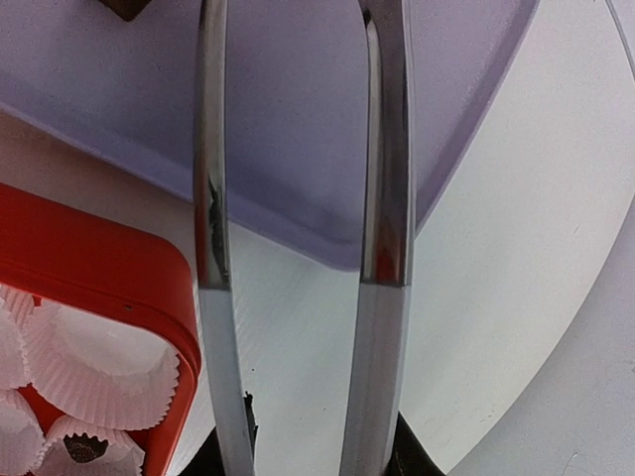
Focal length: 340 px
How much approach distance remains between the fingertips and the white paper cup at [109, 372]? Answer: Looks like 1.3 in.
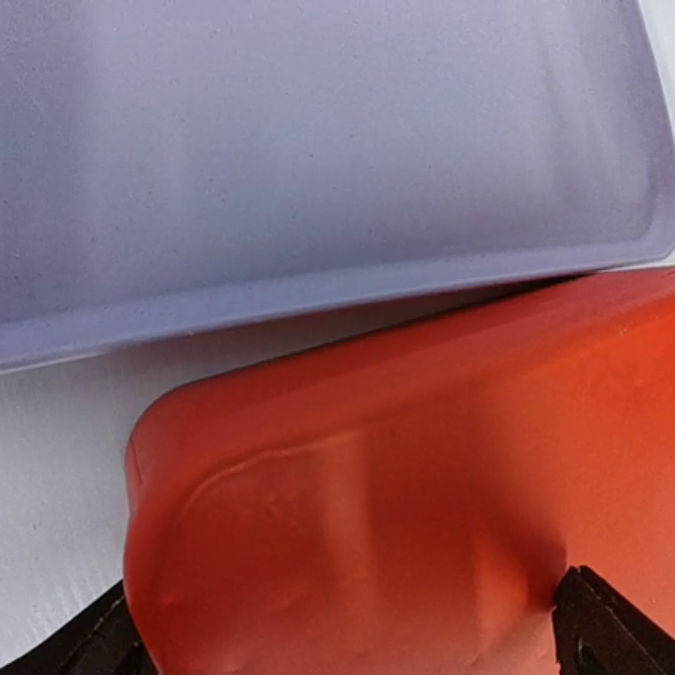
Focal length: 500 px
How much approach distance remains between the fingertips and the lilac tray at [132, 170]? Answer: Looks like 1.9 in.
